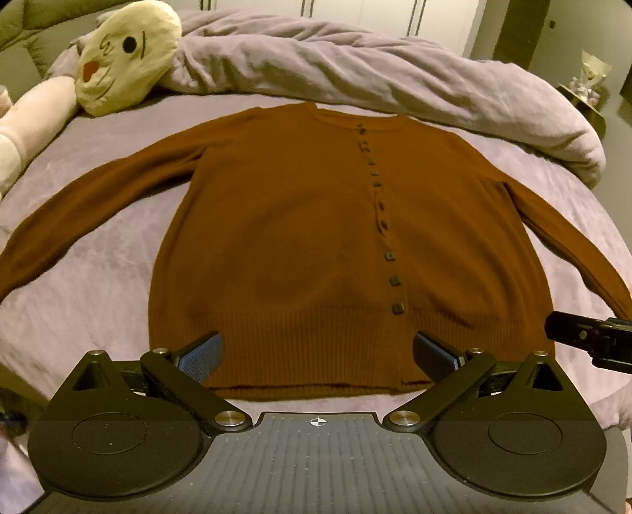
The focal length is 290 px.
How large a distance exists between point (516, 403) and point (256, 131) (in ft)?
1.56

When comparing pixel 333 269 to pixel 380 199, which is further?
pixel 380 199

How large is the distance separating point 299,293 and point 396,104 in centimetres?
49.8

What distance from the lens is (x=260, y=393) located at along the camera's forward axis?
0.21m

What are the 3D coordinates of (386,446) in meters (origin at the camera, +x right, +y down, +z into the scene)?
(0.014, 0.039, 0.051)

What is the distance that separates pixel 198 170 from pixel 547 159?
824 millimetres

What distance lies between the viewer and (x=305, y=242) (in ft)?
1.00

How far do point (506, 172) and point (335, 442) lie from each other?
60.0 centimetres

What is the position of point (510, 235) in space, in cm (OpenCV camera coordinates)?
(26.3, -3.4, 34.5)

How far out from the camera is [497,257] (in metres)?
0.31

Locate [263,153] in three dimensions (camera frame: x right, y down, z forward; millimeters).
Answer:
(-83, -154, 399)

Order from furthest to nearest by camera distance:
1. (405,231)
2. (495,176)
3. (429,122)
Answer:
1. (429,122)
2. (495,176)
3. (405,231)

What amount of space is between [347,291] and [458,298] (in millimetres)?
117

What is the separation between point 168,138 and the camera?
0.40 meters

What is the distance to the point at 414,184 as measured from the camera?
1.268 ft

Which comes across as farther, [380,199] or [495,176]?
[495,176]

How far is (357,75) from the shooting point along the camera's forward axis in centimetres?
53.0

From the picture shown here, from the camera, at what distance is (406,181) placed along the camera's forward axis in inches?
15.28

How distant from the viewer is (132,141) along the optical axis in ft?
1.33

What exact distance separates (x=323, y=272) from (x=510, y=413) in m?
0.24

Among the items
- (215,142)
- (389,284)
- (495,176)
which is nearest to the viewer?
(389,284)

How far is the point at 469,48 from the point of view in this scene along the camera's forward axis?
1.64m
